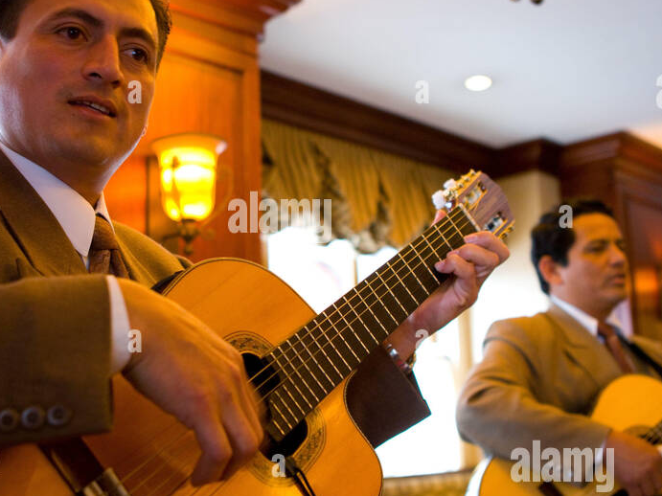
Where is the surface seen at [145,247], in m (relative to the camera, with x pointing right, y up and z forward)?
(-0.31, 0.00, 1.35)

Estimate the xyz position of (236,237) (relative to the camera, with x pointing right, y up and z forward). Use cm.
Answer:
(-47, 5, 401)

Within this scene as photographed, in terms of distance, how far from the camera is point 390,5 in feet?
14.5

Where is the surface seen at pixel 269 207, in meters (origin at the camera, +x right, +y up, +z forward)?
(-0.39, 0.26, 5.17)

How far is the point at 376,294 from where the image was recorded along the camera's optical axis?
1.27 m

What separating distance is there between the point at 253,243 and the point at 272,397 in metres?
3.06

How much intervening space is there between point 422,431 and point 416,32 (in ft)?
10.6

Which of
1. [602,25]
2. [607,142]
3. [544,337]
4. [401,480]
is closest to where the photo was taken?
[544,337]

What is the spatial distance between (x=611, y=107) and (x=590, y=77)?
0.71 m

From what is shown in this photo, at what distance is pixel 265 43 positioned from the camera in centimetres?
487

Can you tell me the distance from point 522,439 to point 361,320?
129 centimetres

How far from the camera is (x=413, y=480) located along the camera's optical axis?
5707 millimetres

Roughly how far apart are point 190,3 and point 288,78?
5.03ft

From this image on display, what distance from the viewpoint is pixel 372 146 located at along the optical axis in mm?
6100

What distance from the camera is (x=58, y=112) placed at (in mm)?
1079

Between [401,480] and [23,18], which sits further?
[401,480]

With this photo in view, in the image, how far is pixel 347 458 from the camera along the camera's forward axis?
1077mm

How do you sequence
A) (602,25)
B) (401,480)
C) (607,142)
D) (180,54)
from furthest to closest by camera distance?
1. (607,142)
2. (401,480)
3. (602,25)
4. (180,54)

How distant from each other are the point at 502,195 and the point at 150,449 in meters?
0.91

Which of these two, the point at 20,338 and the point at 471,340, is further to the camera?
the point at 471,340

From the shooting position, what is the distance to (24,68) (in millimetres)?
1106

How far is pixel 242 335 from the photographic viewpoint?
1.09 metres

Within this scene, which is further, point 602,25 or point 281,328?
point 602,25
